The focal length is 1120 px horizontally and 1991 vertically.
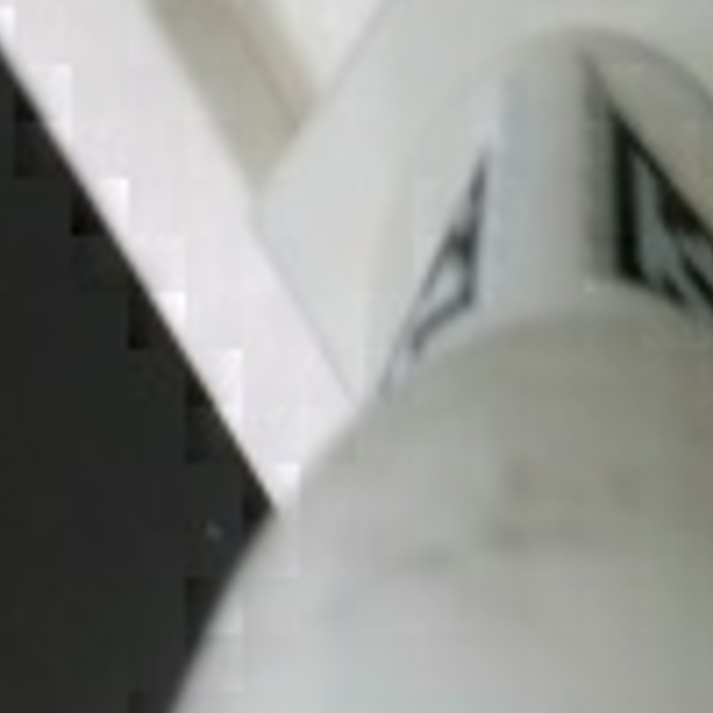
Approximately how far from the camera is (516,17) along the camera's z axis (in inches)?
4.79

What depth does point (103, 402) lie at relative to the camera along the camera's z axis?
8.63 inches

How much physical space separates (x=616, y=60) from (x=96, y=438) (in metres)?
0.13

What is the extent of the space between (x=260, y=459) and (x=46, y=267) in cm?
5.8

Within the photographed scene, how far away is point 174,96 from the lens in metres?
0.17

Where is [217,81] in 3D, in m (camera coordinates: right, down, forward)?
(-0.021, -0.023, 0.170)

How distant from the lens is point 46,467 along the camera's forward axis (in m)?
0.23

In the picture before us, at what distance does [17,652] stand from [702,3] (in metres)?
0.17

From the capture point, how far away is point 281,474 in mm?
179

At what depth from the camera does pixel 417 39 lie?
12.5 cm

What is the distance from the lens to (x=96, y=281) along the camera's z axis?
213mm

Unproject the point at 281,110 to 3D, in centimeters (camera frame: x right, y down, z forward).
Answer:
(-1.2, -2.2, 18.0)

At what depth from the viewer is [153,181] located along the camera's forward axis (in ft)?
0.56

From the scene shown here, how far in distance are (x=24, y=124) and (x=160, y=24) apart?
0.171 feet

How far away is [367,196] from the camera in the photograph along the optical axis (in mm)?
131

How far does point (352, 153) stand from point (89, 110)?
56 mm

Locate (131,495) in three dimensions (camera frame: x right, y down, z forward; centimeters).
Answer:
(-4.4, 1.5, 22.4)

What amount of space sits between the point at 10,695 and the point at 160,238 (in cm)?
9.6
